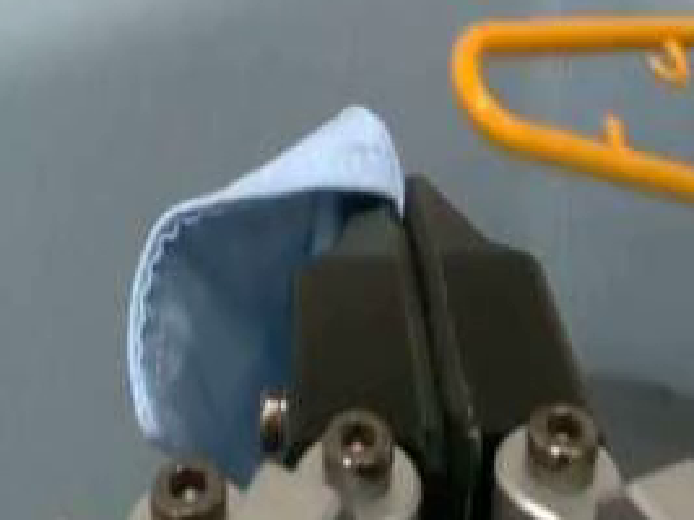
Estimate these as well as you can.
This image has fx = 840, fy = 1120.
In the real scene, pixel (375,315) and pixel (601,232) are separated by 67.9cm, point to point.
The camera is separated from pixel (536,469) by 9.4cm.
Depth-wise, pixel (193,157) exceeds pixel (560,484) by 45.4cm.
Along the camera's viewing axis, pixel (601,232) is 75.7cm out.
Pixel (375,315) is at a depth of 11.5cm.
